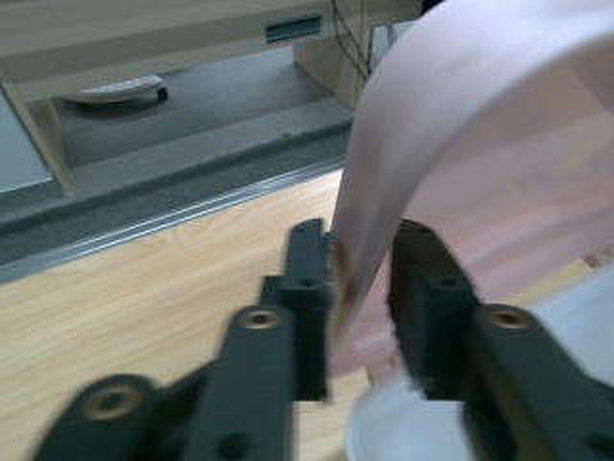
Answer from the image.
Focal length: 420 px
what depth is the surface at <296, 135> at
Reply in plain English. It's roughly 163 cm from the lens.
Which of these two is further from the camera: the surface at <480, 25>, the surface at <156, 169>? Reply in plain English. I think the surface at <156, 169>.
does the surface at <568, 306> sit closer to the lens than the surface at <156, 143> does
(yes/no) Yes.
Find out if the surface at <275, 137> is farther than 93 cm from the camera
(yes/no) Yes.
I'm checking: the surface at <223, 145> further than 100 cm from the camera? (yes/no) Yes.
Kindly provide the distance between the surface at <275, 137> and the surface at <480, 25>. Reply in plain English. Just about 159 cm.
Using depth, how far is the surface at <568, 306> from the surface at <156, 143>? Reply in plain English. The distance is about 161 cm.
